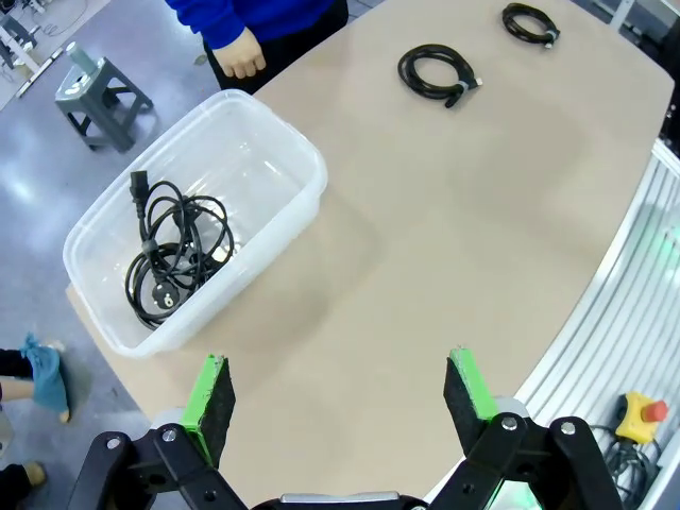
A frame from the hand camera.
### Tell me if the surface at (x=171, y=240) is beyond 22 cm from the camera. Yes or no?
Yes

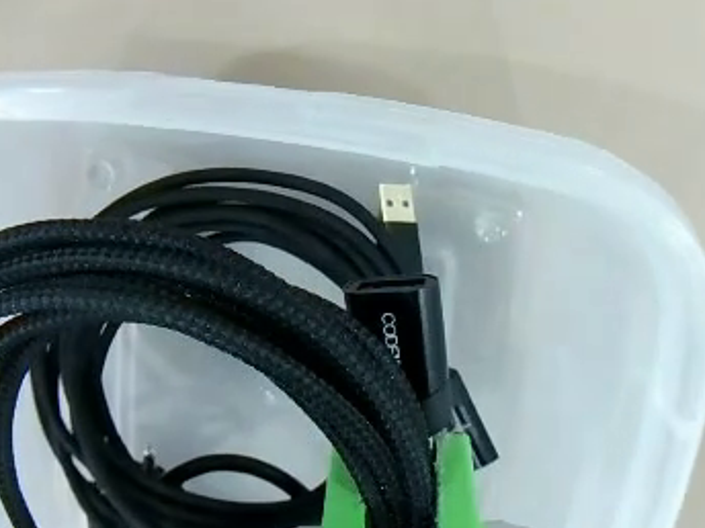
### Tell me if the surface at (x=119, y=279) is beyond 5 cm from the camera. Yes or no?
Yes

